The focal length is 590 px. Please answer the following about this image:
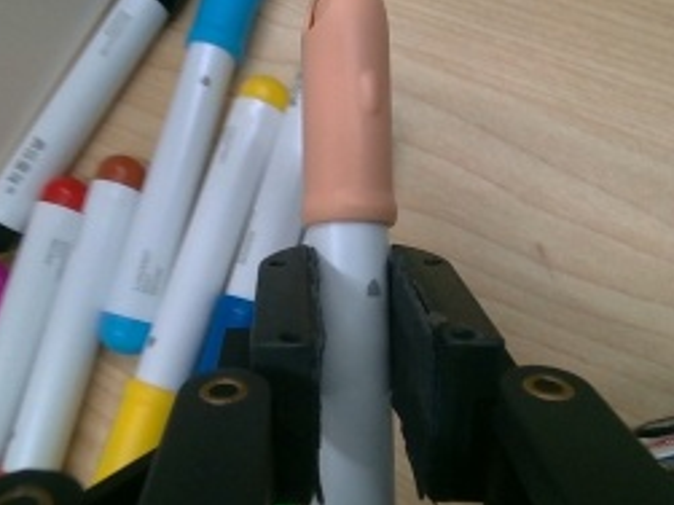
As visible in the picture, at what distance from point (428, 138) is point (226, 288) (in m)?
0.07

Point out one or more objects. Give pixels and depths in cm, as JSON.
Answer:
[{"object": "peach cap", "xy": [347, 106], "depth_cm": 9.5}]

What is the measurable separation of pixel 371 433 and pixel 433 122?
104mm

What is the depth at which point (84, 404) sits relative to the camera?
0.16m

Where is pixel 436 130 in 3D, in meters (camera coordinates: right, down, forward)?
(0.028, -0.035, 0.167)

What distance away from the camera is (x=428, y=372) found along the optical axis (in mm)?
74

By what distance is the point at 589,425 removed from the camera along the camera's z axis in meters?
0.06

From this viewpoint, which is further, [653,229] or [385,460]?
[653,229]

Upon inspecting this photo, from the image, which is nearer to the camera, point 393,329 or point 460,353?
point 460,353

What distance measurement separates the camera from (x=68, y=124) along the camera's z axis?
0.16 metres

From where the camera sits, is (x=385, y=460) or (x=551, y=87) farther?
(x=551, y=87)

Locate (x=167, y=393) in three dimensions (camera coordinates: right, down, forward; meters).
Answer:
(-0.042, 0.035, 0.143)

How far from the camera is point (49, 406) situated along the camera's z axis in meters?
0.14

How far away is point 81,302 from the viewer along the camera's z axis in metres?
0.15

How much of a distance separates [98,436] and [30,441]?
1.8 cm

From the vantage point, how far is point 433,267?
93mm

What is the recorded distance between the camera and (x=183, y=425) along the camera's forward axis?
6.1cm

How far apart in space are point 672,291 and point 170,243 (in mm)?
129
